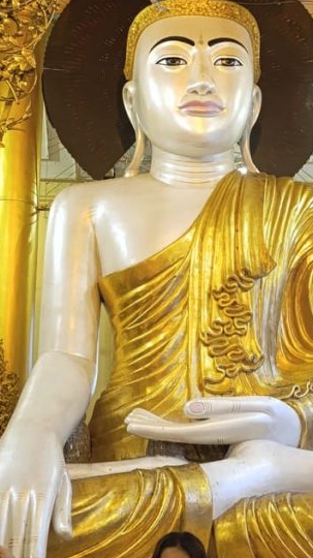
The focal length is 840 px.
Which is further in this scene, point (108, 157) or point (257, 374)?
point (108, 157)

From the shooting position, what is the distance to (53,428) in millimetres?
3326

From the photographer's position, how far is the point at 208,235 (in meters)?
4.42

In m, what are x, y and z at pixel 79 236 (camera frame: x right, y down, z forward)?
(-0.41, -0.23, 4.48)

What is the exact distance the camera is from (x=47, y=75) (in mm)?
5403

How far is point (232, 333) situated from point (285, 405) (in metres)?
0.66

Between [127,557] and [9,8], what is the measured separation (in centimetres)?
187

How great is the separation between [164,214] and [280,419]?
4.77ft

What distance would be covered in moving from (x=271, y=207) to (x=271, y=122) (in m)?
1.21

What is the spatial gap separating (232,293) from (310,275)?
444 millimetres

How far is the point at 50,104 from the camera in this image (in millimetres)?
5387

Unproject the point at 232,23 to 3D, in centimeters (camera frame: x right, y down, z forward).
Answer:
(44, -147, 490)

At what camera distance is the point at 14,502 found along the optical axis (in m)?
2.87

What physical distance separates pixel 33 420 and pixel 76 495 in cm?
42

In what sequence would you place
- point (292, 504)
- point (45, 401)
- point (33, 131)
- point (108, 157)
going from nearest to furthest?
1. point (292, 504)
2. point (45, 401)
3. point (108, 157)
4. point (33, 131)

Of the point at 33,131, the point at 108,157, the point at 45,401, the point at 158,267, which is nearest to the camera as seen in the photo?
the point at 45,401

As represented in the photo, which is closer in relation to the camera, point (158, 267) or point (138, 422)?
point (138, 422)

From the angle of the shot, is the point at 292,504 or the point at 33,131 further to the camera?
the point at 33,131

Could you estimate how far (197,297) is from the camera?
430 cm

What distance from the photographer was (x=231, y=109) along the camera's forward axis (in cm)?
474

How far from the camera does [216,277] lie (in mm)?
4333

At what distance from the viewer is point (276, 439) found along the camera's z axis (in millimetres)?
3540

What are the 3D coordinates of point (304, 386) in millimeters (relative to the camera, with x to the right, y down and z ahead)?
(682, 499, 3851)
